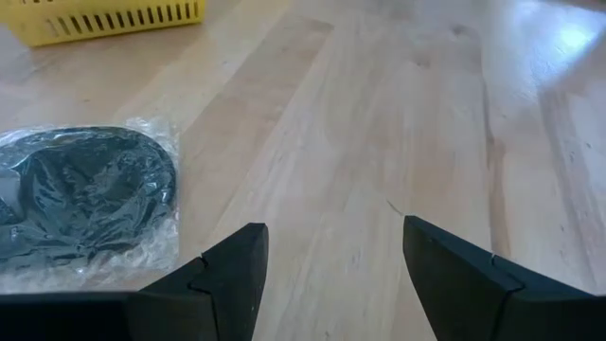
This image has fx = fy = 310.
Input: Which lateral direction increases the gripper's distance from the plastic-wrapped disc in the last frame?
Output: Right.
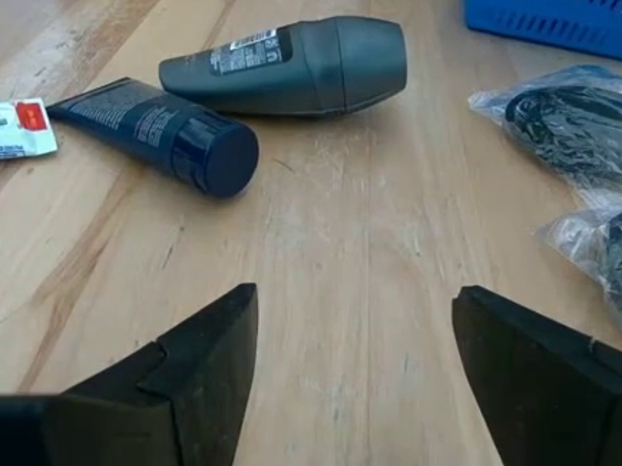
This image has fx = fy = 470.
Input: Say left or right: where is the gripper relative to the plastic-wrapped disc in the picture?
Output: Left.
